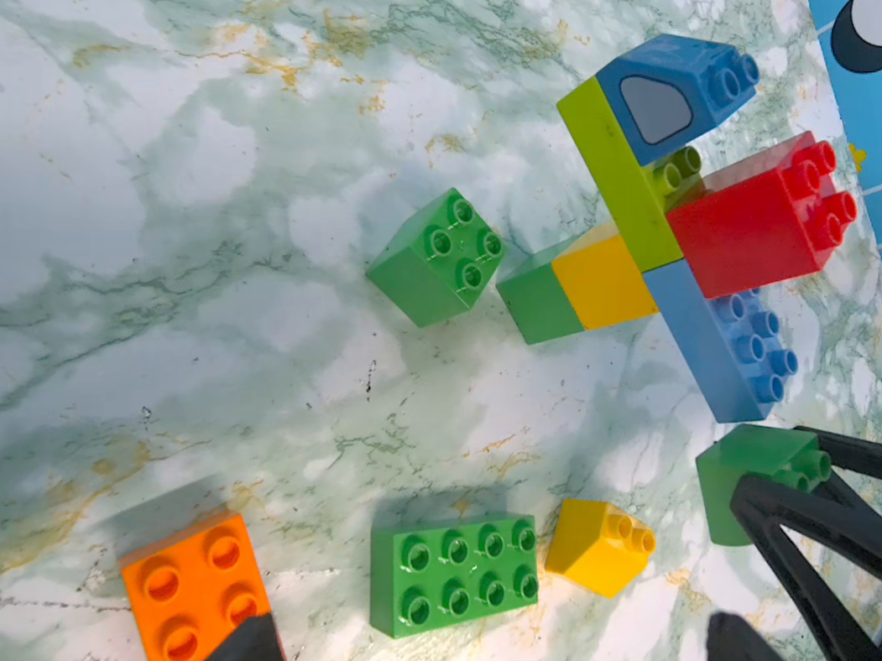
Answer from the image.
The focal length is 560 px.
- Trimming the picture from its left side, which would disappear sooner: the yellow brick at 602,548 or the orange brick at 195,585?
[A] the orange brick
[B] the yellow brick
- A
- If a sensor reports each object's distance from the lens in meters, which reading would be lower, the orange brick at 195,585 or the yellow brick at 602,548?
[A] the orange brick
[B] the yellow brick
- A
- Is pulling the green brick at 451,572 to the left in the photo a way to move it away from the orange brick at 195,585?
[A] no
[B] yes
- A
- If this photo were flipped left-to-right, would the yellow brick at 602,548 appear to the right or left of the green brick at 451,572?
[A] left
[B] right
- A
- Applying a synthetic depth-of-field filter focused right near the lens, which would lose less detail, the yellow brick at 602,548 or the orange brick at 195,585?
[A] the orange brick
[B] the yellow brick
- A
